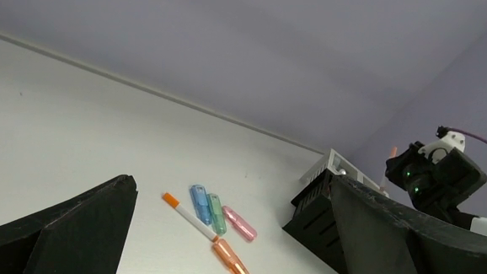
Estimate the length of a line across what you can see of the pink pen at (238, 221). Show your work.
Physical size: about 8.4 cm
Edges: (223, 206), (254, 238)
Size in pixels = sqrt((254 - 223)^2 + (238 - 206)^2) = 45 px
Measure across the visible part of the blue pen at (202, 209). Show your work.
Physical size: about 7.9 cm
Edges: (196, 184), (206, 224)
Size in pixels = sqrt((206 - 196)^2 + (224 - 184)^2) = 41 px
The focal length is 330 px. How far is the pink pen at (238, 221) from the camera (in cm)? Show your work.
Distance from the camera = focal length * physical size / size in pixels = 330 * 8.4 / 45 = 61.6 cm
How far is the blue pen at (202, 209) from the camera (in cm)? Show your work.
Distance from the camera = focal length * physical size / size in pixels = 330 * 7.9 / 41 = 63.6 cm
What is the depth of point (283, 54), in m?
0.829
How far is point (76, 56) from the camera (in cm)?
71.4
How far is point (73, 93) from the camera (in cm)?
62.7
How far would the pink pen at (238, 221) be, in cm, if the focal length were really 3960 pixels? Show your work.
Distance from the camera = focal length * physical size / size in pixels = 3960 * 8.4 / 45 = 739.2 cm
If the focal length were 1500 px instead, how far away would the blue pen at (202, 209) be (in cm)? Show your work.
Distance from the camera = focal length * physical size / size in pixels = 1500 * 7.9 / 41 = 289.0 cm
